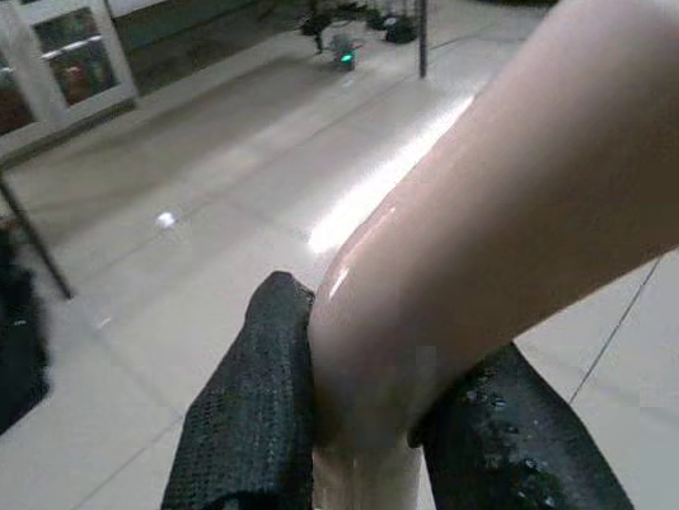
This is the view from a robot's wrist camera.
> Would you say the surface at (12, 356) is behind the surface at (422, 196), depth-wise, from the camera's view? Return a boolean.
True
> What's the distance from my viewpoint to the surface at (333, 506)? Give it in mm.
Maybe 97 mm.
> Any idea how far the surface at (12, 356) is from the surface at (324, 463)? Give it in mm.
Around 1043 mm.
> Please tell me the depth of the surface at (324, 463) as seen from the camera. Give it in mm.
Roughly 82 mm from the viewpoint.
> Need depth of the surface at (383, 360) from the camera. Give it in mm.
Approximately 66 mm.
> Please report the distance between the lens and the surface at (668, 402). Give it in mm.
Looks like 891 mm.
